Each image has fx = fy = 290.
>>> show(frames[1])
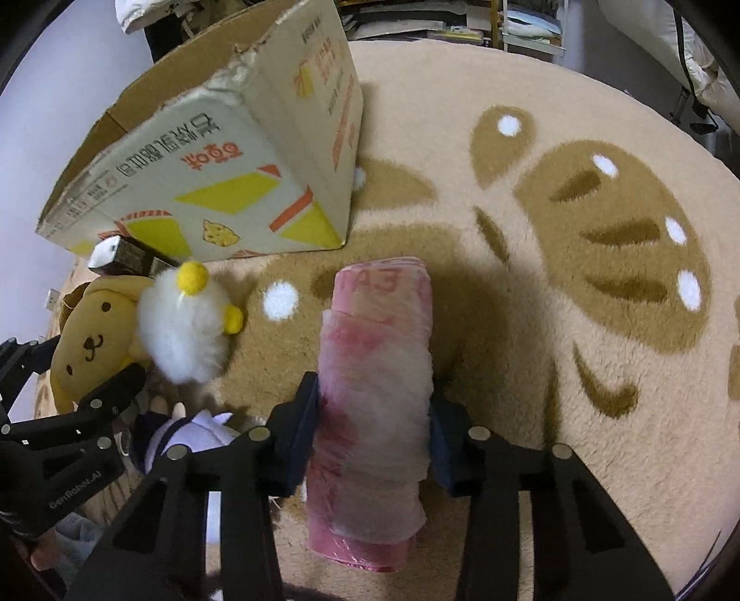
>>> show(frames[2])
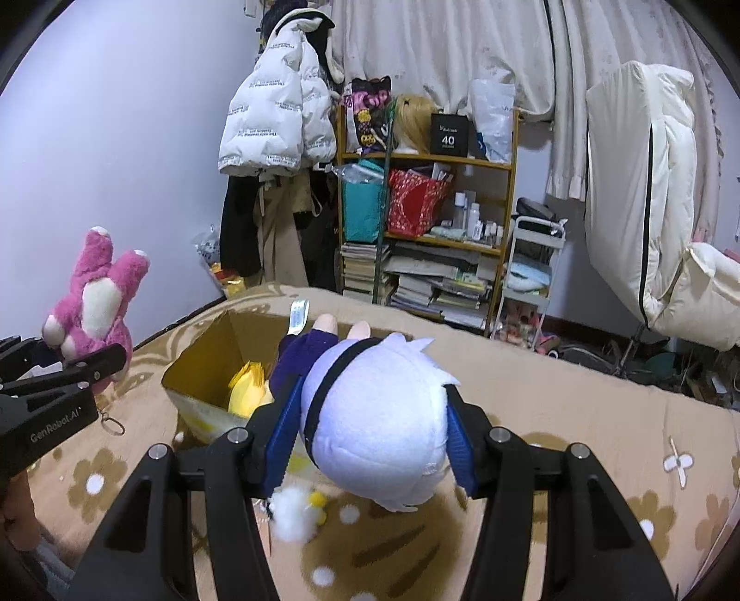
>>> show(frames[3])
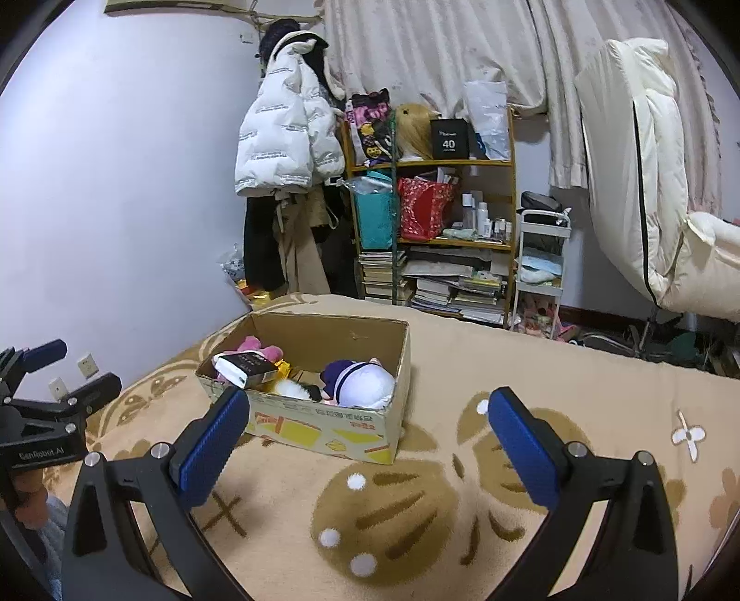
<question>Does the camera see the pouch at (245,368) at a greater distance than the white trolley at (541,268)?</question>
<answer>no</answer>
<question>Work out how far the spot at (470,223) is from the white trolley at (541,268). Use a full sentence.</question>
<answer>The actual distance between the spot at (470,223) and the white trolley at (541,268) is close to 0.352 m.</answer>
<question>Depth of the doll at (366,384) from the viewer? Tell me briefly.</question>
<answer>The depth of the doll at (366,384) is 0.283 m.</answer>
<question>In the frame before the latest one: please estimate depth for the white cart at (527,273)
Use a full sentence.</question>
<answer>Relative to the camera, the white cart at (527,273) sits at a depth of 0.956 m.</answer>
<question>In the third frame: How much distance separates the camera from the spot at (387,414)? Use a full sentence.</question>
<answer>The spot at (387,414) appears at a camera distance of 0.247 m.</answer>
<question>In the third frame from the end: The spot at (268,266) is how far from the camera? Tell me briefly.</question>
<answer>The spot at (268,266) is at a depth of 0.161 m.</answer>
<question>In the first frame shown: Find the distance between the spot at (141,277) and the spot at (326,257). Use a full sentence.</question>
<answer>distance from the spot at (141,277) to the spot at (326,257) is roughly 0.116 m</answer>
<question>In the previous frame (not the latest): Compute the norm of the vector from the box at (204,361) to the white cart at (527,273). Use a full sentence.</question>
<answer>distance from the box at (204,361) to the white cart at (527,273) is roughly 1.051 m</answer>
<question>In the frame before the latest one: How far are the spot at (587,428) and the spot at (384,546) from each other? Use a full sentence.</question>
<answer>Between the spot at (587,428) and the spot at (384,546), the distance is 0.322 m.</answer>
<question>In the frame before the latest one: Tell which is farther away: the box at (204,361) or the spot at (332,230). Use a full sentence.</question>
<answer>Measured from the camera, the farther of the box at (204,361) and the spot at (332,230) is the spot at (332,230).</answer>
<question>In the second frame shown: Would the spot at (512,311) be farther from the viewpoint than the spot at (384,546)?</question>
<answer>yes</answer>
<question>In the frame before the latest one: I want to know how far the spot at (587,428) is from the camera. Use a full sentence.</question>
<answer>The estimated depth of the spot at (587,428) from the camera is 0.298 m.</answer>
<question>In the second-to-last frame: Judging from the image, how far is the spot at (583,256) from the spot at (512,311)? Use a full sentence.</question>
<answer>The distance from the spot at (583,256) to the spot at (512,311) is 0.443 m.</answer>
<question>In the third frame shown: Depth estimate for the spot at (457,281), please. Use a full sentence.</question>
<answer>Looking through the camera, the spot at (457,281) is about 1.173 m away.</answer>
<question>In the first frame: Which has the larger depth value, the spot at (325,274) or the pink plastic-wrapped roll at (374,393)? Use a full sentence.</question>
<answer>Looking at the spot at (325,274) and the pink plastic-wrapped roll at (374,393), the one further back is the spot at (325,274).</answer>
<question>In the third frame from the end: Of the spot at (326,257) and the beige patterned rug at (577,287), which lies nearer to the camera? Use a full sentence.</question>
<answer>Of the spot at (326,257) and the beige patterned rug at (577,287), the lower depth value goes to the beige patterned rug at (577,287).</answer>
